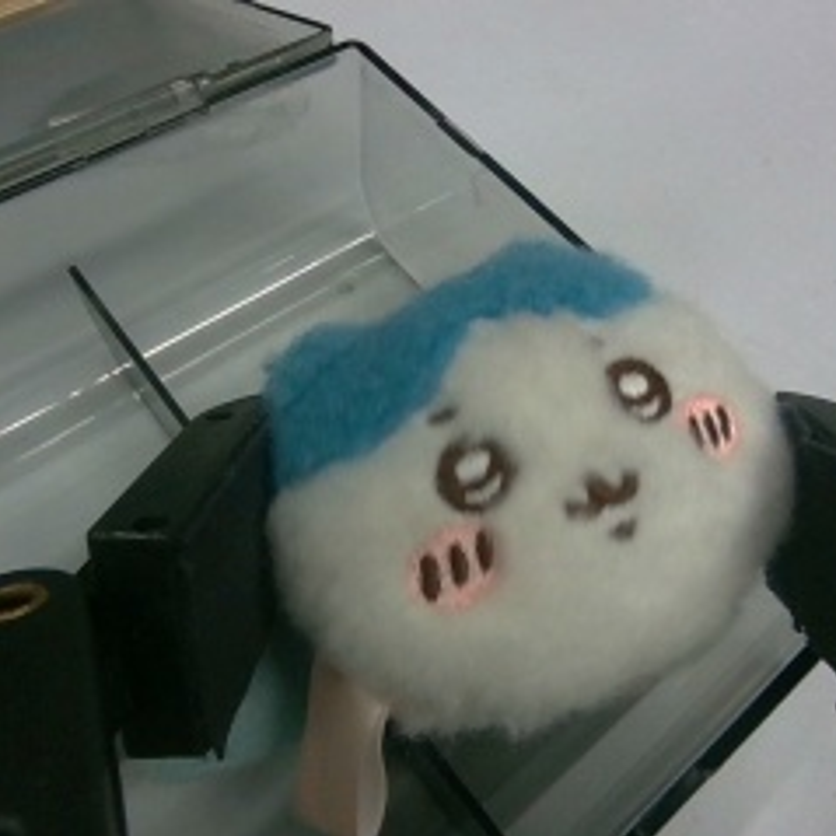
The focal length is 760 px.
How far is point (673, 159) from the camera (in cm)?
19.7
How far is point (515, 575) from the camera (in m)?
0.067
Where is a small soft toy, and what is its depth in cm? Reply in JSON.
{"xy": [529, 512], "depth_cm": 6.7}
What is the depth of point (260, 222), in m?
0.157
